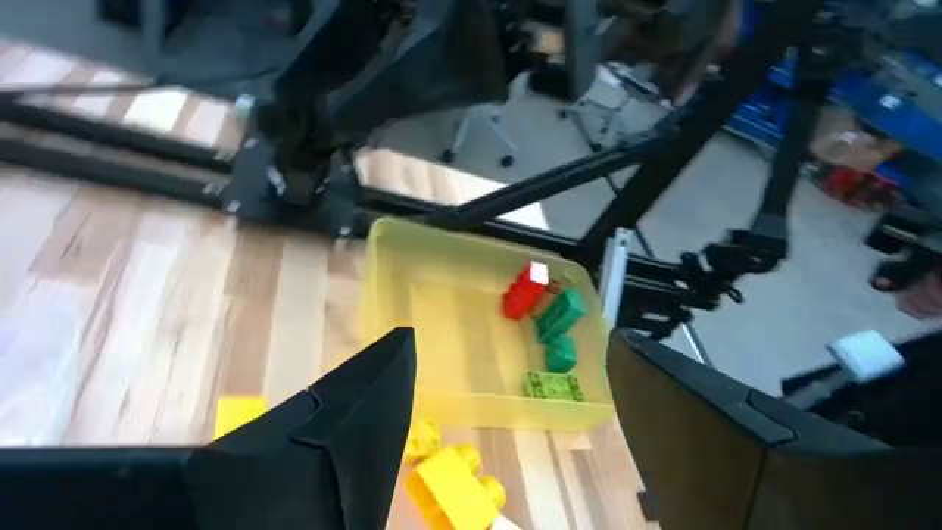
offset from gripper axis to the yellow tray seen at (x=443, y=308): Left 4.4 cm; down 15.9 cm.
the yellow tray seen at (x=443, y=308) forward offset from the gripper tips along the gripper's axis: 37.2 cm.
